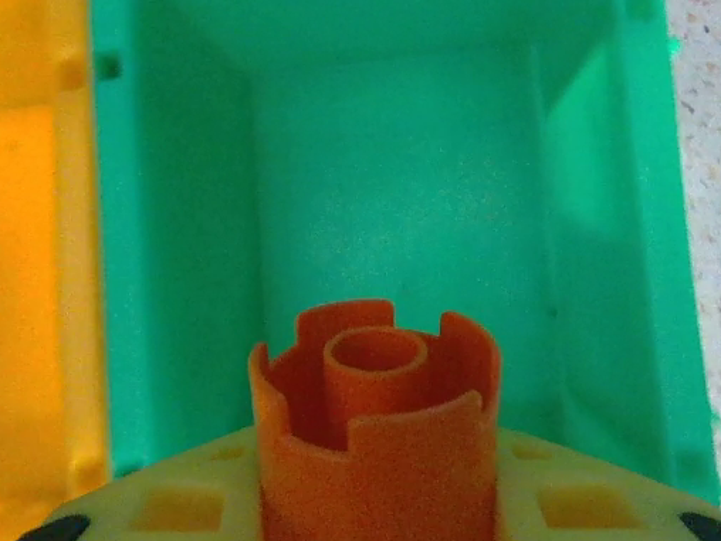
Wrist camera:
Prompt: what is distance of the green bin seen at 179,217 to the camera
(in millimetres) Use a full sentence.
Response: Along the camera's viewing axis, the green bin seen at 179,217 is 135 mm out.

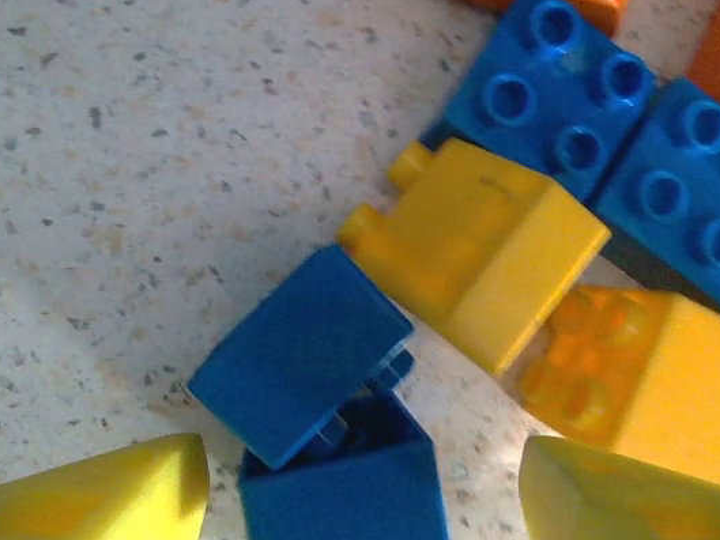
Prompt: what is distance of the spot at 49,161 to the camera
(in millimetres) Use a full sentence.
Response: Along the camera's viewing axis, the spot at 49,161 is 104 mm out.

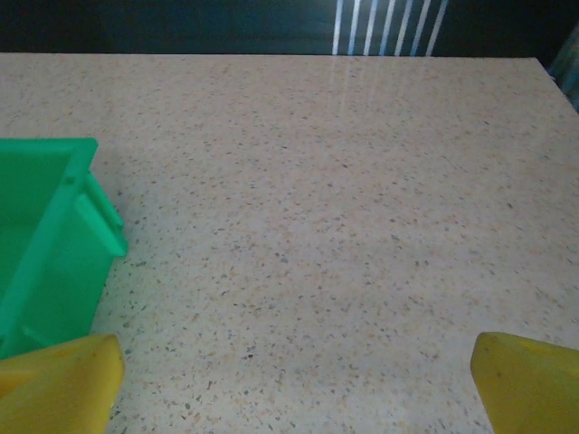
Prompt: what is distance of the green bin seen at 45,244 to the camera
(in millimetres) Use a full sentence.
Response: Along the camera's viewing axis, the green bin seen at 45,244 is 168 mm out.

